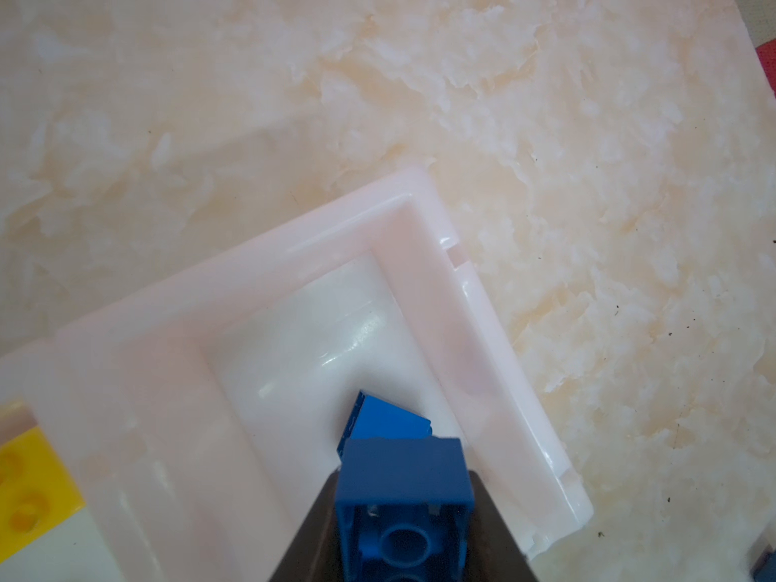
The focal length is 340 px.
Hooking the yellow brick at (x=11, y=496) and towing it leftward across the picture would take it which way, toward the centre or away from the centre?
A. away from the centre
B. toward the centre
A
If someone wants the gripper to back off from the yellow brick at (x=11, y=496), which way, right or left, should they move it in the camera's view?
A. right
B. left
A
